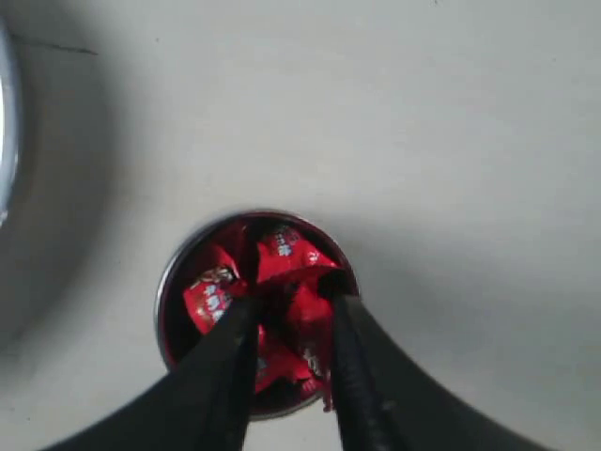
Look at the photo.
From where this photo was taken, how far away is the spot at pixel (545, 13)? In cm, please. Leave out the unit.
25.7
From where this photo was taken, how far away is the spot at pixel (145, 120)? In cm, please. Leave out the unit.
22.1
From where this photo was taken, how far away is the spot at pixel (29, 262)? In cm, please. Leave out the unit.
21.0
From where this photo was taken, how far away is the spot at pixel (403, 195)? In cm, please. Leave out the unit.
24.0
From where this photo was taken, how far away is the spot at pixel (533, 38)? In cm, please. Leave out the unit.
25.5
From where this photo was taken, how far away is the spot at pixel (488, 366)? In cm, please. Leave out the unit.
24.4
